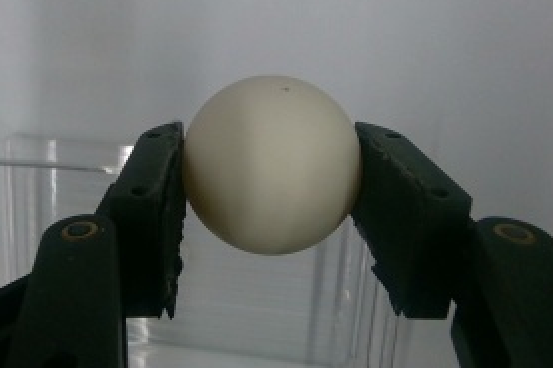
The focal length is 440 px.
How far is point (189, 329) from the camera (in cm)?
32.0
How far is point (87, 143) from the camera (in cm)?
30.4
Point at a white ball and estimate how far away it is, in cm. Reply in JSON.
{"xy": [269, 145], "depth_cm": 7.6}
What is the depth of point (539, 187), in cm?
27.1
